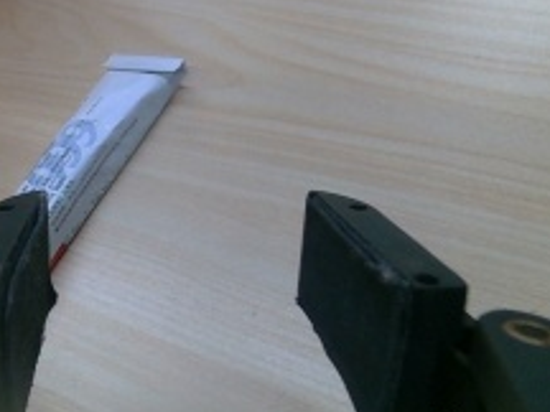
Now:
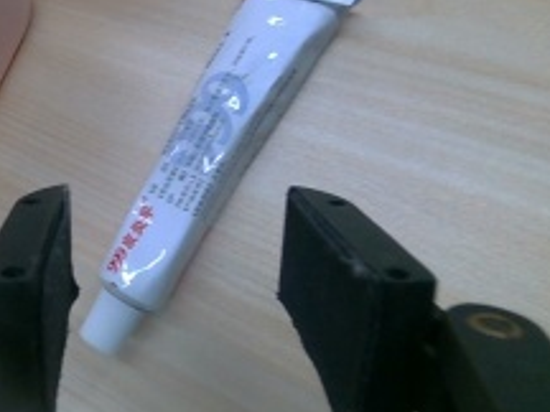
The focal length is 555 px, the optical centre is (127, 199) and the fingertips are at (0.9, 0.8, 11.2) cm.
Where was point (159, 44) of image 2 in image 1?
[36, 115]
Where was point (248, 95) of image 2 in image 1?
[96, 133]
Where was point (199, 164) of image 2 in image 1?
[53, 183]
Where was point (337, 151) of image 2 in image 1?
[179, 183]
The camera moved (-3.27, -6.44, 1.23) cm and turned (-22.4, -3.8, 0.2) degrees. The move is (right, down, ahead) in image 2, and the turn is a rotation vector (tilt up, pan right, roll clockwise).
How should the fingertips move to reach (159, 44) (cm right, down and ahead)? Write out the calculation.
In image 1: (36, 115)
Lens distortion: small
Corrected for the turn = (36, 115) rotated by (22.4, 3.8, -0.2) degrees = (62, -132)
Shift in y = -132 − 44 = -176 px
Pixels from centre = -132 − 199 = -331 px
Depth = (focal length × move down − pixels from centre × move ahead) ÷ shift = (555 × (-6.44) − (-331) × 1.23) ÷ (-176) = (-3574.2 − (-407.13)) ÷ (-176) = -3167.07 ÷ (-176) = 18.0 cm
Right of the camera = (x − centre x) × depth ÷ focal length = (159 − 127) × 18.0 ÷ 555 = 1.0 cm
Down from the camera = (y − centre y) × depth ÷ focal length = (44 − 199) × 18.0 ÷ 555 = -5.0 cm
Offset = (right, down, depth) − fingertips = (1.0, -5.0, 18.0) − (0.9, 0.8, 11.2) = (0.1, -5.8, 6.8) cm
Between the fingers? no
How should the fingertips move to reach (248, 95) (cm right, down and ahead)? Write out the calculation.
In image 1: (96, 133)
Lens distortion: small
Corrected for the turn = (96, 133) rotated by (22.4, 3.8, -0.2) degrees = (131, -111)
Shift in y = -111 − 95 = -206 px
Pixels from centre = -111 − 199 = -310 px
Depth = (focal length × move down − pixels from centre × move ahead) ÷ shift = (555 × (-6.44) − (-310) × 1.23) ÷ (-206) = (-3574.2 − (-381.3)) ÷ (-206) = -3192.9 ÷ (-206) = 15.5 cm
Right of the camera = (x − centre x) × depth ÷ focal length = (248 − 127) × 15.5 ÷ 555 = 3.4 cm
Down from the camera = (y − centre y) × depth ÷ focal length = (95 − 199) × 15.5 ÷ 555 = -2.9 cm
Offset = (right, down, depth) − fingertips = (3.4, -2.9, 15.5) − (0.9, 0.8, 11.2) = (2.5, -3.7, 4.3) cm
Between the fingers? no
